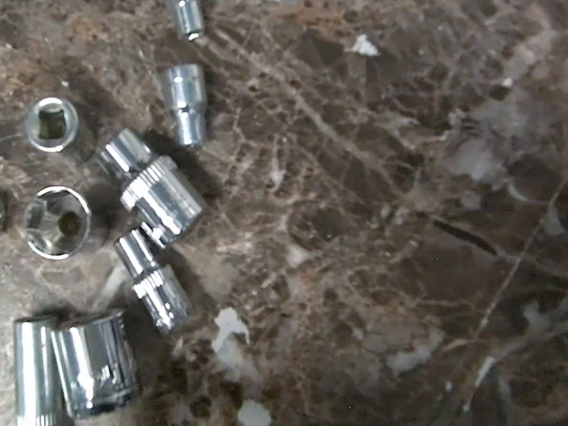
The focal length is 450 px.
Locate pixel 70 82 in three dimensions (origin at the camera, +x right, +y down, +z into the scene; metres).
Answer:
(-0.060, -0.035, 0.117)

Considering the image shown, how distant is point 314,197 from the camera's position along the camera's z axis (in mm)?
127

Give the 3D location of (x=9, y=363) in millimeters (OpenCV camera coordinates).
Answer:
(-75, 39, 110)

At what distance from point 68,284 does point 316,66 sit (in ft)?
0.29

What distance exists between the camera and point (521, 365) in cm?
13.4

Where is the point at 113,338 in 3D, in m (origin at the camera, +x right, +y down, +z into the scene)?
(-0.040, 0.028, 0.101)

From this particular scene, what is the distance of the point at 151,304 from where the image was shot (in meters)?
0.11

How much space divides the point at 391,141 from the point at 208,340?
69 mm

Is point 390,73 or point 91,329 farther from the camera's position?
point 390,73

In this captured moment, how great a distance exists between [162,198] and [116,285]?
0.03m

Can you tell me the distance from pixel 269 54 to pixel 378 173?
42 mm

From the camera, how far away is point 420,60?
0.13m

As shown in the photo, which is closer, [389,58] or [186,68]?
[186,68]

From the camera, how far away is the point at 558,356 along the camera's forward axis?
13.6 cm

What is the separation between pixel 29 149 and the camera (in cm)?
11.4

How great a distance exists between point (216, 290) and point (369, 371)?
4.3 centimetres

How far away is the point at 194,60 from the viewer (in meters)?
0.12

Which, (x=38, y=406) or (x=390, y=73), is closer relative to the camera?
(x=38, y=406)

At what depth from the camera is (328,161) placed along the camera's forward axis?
12.9 cm

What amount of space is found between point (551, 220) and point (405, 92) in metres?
0.05

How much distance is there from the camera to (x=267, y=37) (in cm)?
12.7
